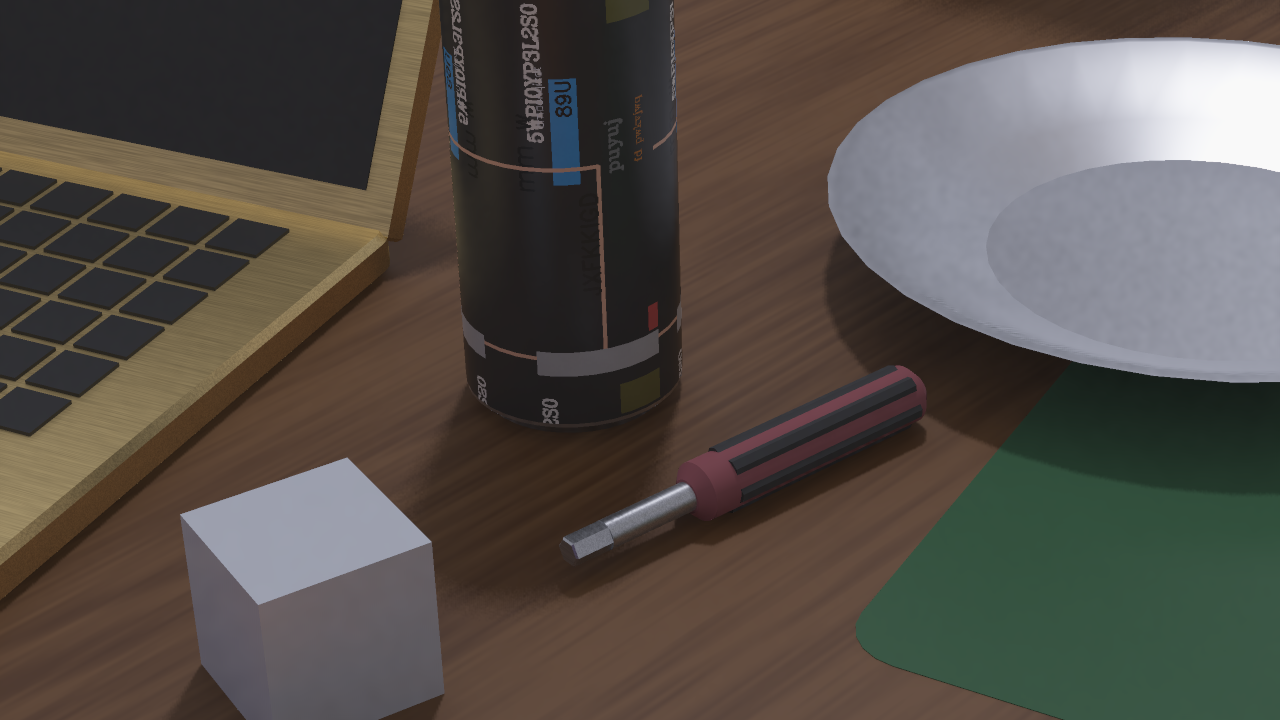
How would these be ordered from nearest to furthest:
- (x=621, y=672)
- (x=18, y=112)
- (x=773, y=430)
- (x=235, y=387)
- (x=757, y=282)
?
(x=621, y=672), (x=773, y=430), (x=235, y=387), (x=757, y=282), (x=18, y=112)

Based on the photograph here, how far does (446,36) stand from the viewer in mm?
579

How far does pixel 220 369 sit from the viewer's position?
2.054 feet

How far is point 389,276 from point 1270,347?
0.229 metres

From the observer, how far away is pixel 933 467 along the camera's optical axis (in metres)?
0.600

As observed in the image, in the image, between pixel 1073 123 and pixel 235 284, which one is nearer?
pixel 235 284

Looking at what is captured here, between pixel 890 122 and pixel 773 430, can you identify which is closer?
pixel 773 430

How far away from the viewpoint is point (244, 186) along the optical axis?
2.304ft

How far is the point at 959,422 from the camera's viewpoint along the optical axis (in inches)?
24.29

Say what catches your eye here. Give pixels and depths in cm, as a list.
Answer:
- screwdriver (766, 458): 58.2 cm

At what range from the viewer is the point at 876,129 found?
2.319 ft

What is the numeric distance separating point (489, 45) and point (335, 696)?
0.148 meters

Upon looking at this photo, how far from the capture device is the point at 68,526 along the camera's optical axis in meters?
0.579

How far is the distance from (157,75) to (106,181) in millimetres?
33

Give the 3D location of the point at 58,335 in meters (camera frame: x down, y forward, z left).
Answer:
(-0.006, 0.640, 0.144)

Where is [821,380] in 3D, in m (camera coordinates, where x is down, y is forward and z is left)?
(0.005, 0.636, -0.045)

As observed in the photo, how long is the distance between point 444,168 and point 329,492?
0.229 m

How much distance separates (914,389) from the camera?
1.990 ft
